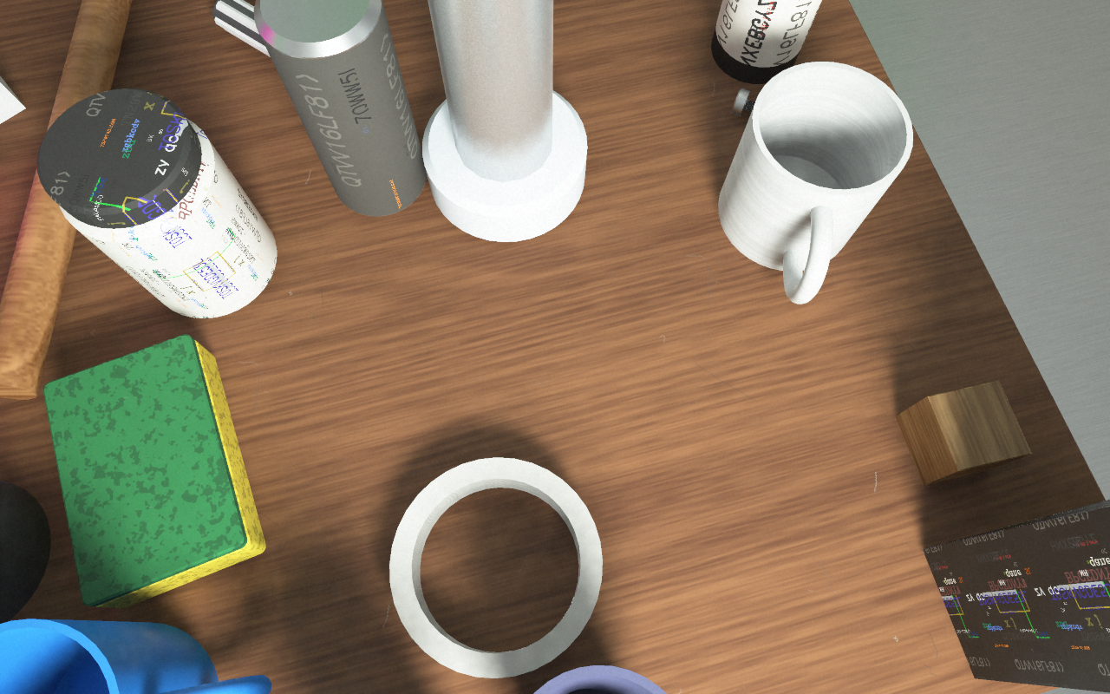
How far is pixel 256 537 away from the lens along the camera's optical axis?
1.170 ft

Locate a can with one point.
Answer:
(348, 97)

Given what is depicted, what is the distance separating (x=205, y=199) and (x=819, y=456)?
1.034 feet

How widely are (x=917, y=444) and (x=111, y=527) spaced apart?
38.0 cm

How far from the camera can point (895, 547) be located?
1.216ft

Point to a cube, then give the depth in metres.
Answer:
(962, 433), 0.353 metres

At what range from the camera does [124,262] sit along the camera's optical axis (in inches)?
13.62

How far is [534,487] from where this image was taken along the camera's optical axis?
356 millimetres

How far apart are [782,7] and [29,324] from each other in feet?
1.388

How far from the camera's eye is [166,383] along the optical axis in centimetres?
36.4

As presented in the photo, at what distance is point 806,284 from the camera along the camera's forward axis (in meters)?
0.362

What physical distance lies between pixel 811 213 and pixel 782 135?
8.5 cm

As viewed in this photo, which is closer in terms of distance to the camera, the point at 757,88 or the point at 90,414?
the point at 90,414

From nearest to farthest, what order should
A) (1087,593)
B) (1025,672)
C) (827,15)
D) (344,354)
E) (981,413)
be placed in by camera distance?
(1087,593)
(1025,672)
(981,413)
(344,354)
(827,15)

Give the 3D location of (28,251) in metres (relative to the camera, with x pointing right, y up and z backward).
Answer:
(-0.272, 0.049, -0.395)

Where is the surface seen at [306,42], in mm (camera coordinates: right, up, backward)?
(-100, 123, -308)

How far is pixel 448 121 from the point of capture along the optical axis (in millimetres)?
414

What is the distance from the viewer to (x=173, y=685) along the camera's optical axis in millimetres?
306

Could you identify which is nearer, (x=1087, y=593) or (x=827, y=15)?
(x=1087, y=593)
